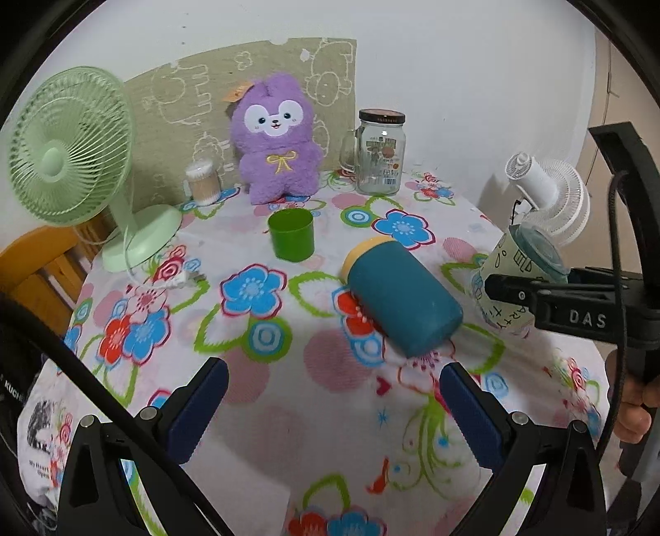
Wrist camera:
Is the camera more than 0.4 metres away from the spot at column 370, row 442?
no
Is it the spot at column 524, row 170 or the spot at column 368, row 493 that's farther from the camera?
the spot at column 524, row 170
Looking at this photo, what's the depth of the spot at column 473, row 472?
0.135 metres
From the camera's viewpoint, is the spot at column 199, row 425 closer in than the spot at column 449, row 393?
yes
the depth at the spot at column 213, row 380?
0.094 metres
